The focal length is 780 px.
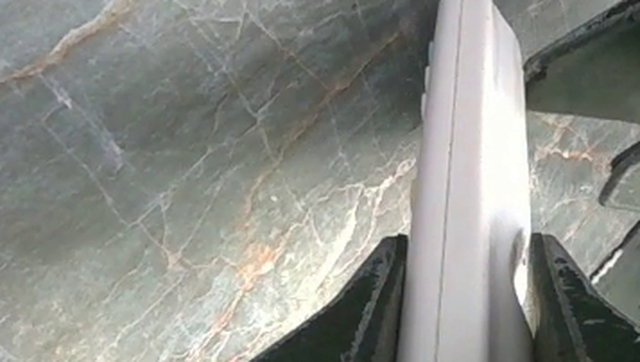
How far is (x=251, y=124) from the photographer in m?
0.17

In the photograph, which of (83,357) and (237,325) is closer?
(83,357)

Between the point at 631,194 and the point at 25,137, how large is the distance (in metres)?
0.12

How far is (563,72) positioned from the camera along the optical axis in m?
0.19

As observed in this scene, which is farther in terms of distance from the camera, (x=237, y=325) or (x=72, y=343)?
(x=237, y=325)

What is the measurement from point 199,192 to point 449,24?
66 mm

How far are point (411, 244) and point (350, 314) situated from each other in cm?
2.9

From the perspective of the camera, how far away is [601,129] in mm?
309

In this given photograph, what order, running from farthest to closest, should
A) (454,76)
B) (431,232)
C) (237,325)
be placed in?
1. (237,325)
2. (454,76)
3. (431,232)

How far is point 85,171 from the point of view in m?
0.15

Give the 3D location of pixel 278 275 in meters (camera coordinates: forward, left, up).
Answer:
(0.198, 0.009, -0.023)

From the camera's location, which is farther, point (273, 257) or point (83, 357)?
point (273, 257)

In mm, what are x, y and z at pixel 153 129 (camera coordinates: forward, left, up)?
(157, 31, 10)

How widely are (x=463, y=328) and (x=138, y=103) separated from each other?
0.250ft

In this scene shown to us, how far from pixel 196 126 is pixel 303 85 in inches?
1.13

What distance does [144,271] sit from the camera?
16.8cm

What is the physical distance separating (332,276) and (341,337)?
11.9 cm

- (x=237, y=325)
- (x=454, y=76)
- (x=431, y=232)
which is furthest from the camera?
(x=237, y=325)

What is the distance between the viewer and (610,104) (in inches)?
8.06

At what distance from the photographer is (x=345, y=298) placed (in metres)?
0.11

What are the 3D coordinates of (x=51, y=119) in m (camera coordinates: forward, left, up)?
(0.142, 0.044, 0.011)

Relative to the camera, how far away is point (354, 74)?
19.0 cm

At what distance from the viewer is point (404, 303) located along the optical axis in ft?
0.39
